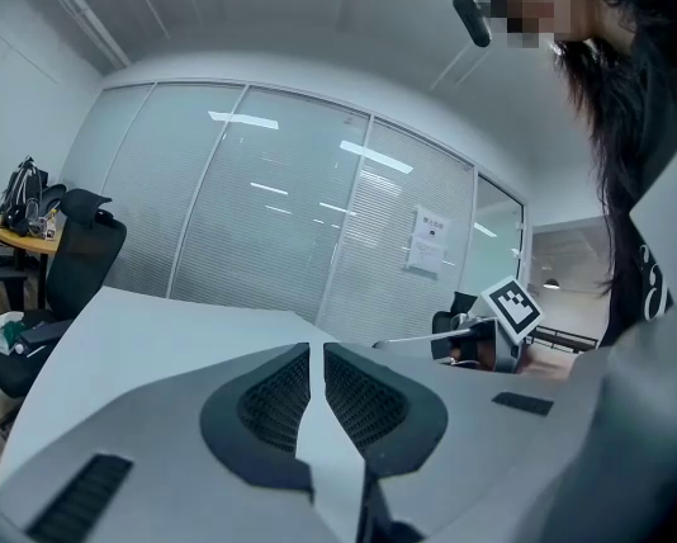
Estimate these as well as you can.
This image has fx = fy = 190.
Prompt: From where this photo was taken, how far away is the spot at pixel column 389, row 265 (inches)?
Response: roughly 53.6 inches

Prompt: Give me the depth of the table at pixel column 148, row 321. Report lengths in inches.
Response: roughly 16.9 inches

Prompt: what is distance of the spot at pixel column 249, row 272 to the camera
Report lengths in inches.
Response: roughly 45.9 inches

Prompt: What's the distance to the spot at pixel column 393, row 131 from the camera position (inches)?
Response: roughly 52.2 inches

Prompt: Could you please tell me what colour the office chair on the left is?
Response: Black.

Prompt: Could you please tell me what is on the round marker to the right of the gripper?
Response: The marker is actually square rather than round, and it has a black-and-white blocky pattern.

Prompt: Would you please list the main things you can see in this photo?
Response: There are gripper jaws, a white surface, office chairs, a glass partition with a paper notice, a square printed marker, a table with items on it, and part of a person with long hair.

